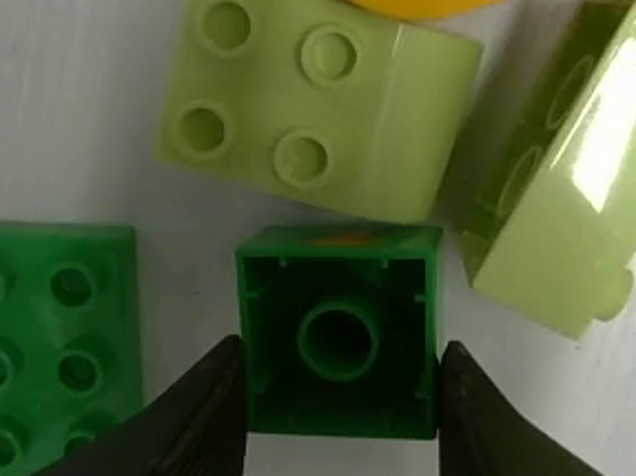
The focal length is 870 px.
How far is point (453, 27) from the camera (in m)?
0.148
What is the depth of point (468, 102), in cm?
15.2
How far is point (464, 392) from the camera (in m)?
0.118
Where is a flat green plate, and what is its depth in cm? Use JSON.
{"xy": [43, 342], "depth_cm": 15.6}
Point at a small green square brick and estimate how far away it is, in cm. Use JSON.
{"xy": [337, 330], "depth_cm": 14.7}
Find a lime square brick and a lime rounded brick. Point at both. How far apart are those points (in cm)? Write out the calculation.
Lime square brick: pixel (313, 116), depth ≈ 13.7 cm
Lime rounded brick: pixel (590, 176), depth ≈ 12.4 cm
Offset across the image ≈ 4.2 cm
Depth offset = 13.7 − 12.4 = 1.3 cm
Straight-line distance = √(offset across the image² + depth offset²) = √(4.2² + 1.3²) = 4.4 cm
